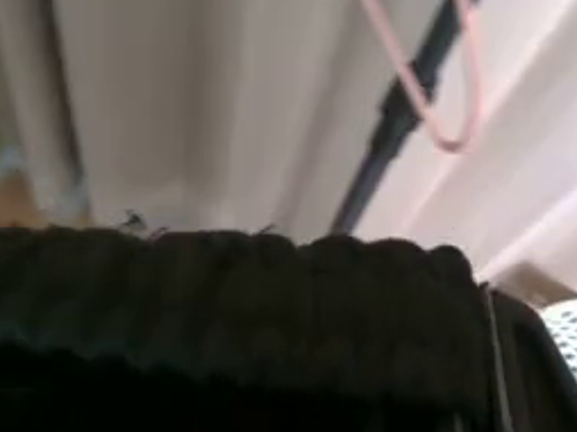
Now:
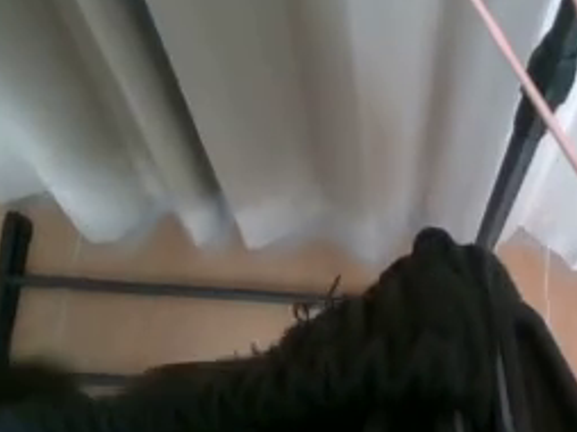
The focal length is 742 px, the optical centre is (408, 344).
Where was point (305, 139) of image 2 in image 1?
[179, 127]
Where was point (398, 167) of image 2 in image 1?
[265, 180]
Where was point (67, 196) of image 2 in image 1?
out of view
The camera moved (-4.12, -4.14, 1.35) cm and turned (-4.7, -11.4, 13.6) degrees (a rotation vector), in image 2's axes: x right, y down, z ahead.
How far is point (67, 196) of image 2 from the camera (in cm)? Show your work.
Match in image 1: out of view, so can't triangulate
Depth by eye ≈ 111.8 cm
